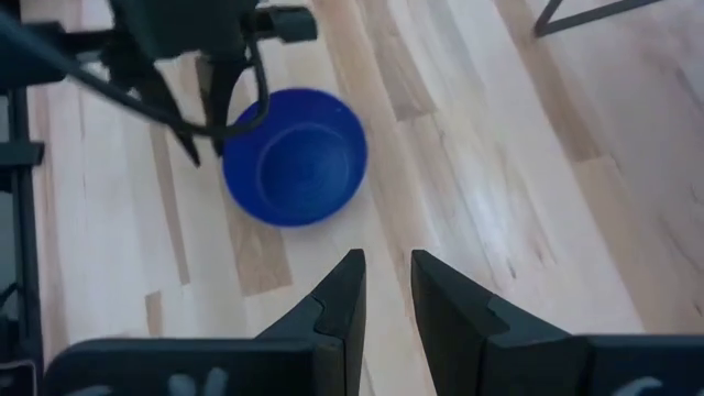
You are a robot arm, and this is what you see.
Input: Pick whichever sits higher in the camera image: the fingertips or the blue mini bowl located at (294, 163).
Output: The blue mini bowl located at (294, 163) is higher in the camera image.
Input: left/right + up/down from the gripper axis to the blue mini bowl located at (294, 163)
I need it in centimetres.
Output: You'd move 7 centimeters to the left and 3 centimeters down.
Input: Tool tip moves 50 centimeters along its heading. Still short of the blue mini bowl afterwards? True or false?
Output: False.
